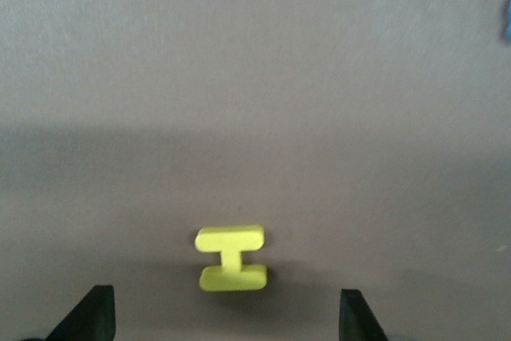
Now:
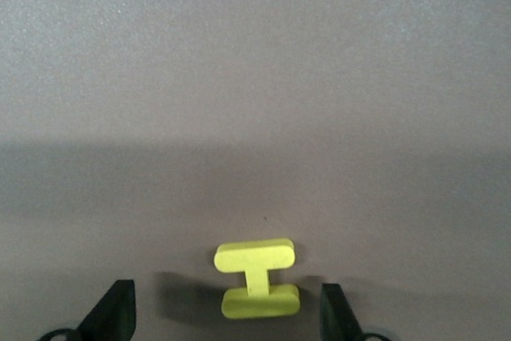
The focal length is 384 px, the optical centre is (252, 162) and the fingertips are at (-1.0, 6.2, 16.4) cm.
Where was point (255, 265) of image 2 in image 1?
[230, 247]
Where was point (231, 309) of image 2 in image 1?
[208, 283]
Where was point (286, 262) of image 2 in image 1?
[255, 245]
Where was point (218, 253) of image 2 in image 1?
[199, 235]
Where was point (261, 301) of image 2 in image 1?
[233, 277]
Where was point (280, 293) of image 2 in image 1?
[250, 271]
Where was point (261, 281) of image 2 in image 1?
[234, 260]
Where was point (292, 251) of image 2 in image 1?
[261, 236]
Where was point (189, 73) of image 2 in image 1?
[183, 70]
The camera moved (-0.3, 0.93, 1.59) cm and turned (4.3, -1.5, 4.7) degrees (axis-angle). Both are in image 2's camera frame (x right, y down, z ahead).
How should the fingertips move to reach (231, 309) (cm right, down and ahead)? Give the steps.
In image 1: (208, 283)
Lens distortion: small
Without the rotation = (208, 283) rotated by (-4.3, 1.5, -4.7) degrees = (229, 318)
Parallax in y = 318 - 309 = 9 px, too small to triangulate
Estimated depth ~ 15.3 cm
Right of the camera = (x - centre x) * depth / focal length = (231 - 252) * 15.3 / 384 = -0.8 cm
Down from the camera = (y - centre y) * depth / focal length = (309 - 162) * 15.3 / 384 = 5.9 cm
From the fingertips = (right, down, depth) - fingertips = (-0.8, 5.9, 15.3) - (-1.0, 6.2, 16.4) = (0.2, -0.3, -1.1) cm
Is that point where the fingertips would close? yes
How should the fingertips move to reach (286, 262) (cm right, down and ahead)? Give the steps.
In image 1: (255, 245)
Lens distortion: small, but the parallax is too slight for a reliable depth
Estimated depth ~ 14.9 cm
Right of the camera = (x - centre x) * depth / focal length = (286 - 252) * 14.9 / 384 = 1.3 cm
Down from the camera = (y - centre y) * depth / focal length = (262 - 162) * 14.9 / 384 = 3.9 cm
From the fingertips = (right, down, depth) - fingertips = (1.3, 3.9, 14.9) - (-1.0, 6.2, 16.4) = (2.3, -2.3, -1.5) cm
Is that point where the fingertips would close? no
